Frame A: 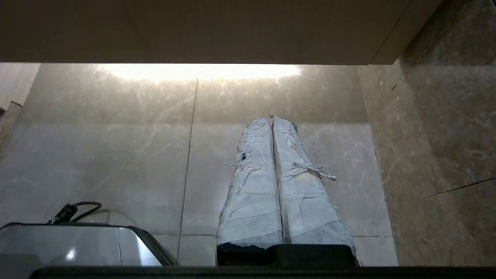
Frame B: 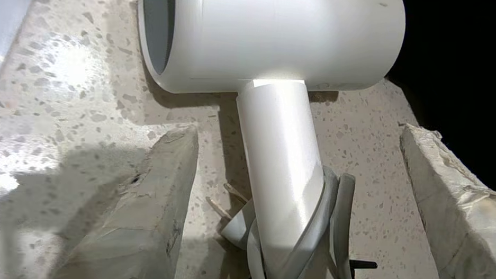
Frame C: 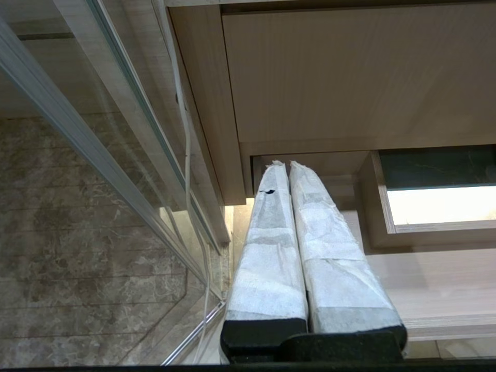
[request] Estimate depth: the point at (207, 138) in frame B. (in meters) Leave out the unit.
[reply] 0.185
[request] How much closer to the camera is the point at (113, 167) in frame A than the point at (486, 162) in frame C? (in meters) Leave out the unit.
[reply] 0.139
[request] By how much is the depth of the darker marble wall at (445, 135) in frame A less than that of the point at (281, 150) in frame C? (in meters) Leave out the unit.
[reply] 0.185
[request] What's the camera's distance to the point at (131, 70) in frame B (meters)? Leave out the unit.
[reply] 0.167
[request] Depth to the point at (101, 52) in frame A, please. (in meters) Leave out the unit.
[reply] 0.571
